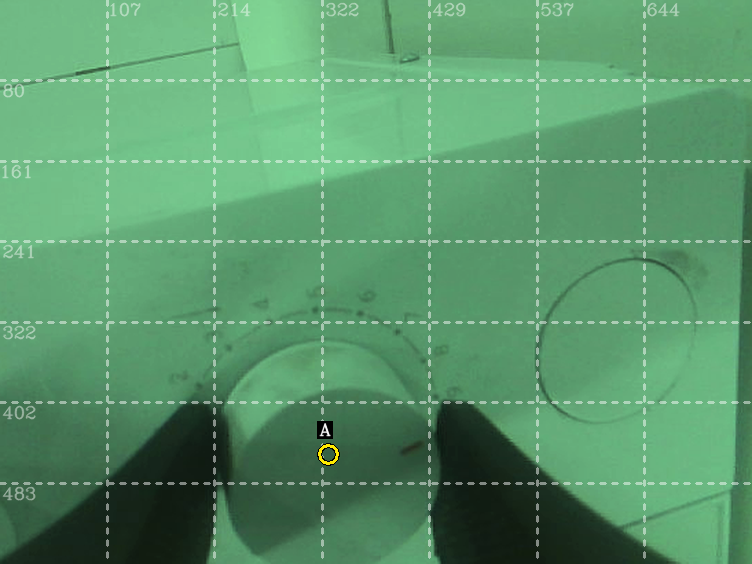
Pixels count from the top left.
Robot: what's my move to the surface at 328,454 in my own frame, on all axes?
Right by 0 cm, then up by 1 cm, then back by 1 cm.

